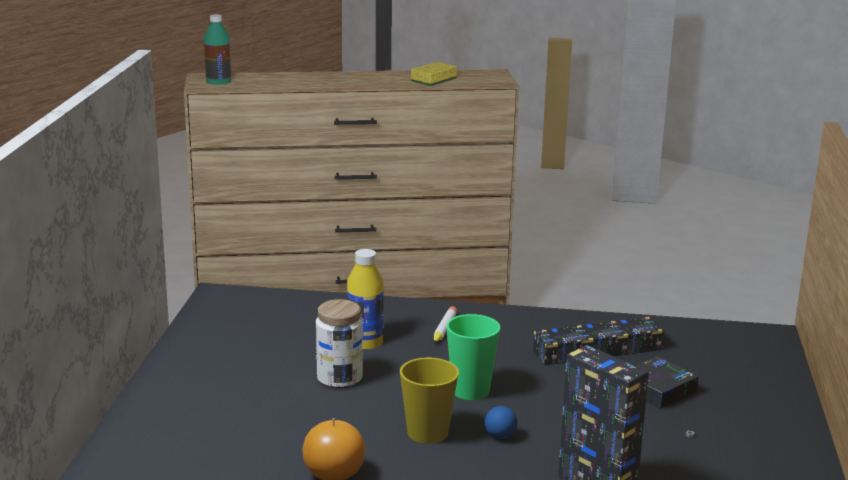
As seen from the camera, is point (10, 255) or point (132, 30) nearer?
point (10, 255)

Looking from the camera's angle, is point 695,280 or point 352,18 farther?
point 352,18

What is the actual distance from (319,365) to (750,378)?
62.5cm

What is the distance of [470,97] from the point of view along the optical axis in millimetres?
3383

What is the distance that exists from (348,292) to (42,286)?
456 mm

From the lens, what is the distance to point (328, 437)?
1533 millimetres

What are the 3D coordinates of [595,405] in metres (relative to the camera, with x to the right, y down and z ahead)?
(0.204, 0.197, 1.502)

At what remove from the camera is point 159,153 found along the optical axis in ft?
17.176

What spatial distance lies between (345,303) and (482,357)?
8.27 inches

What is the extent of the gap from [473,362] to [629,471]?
0.300 meters

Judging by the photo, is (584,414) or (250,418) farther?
(250,418)

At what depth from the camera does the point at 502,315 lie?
2011 millimetres

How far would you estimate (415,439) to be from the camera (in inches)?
65.14

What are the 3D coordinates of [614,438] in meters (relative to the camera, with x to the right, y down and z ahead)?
(0.226, 0.235, 1.493)

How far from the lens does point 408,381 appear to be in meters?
1.615

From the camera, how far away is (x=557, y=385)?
5.911ft

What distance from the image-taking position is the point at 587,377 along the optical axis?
1.500 meters
